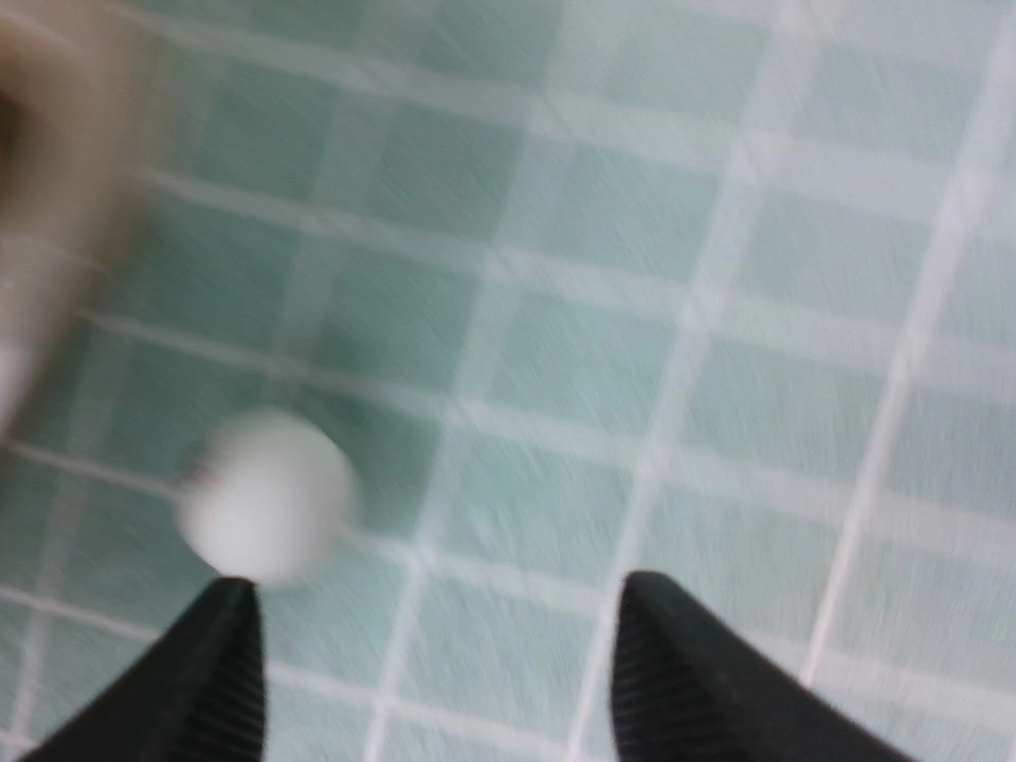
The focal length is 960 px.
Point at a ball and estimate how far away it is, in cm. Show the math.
Pixel: (266, 504)
Opposite edges: (199, 462), (339, 539)
Size in pixels = sqrt((339 - 199)^2 + (539 - 462)^2) = 160 px
Actual size: about 3.5 cm
Depth = focal length * actual size / size in pixels = 960 * 3.5 / 160 = 21.0 cm
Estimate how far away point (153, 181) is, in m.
0.23
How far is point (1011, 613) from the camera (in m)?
0.20
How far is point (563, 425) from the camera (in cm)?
21.7
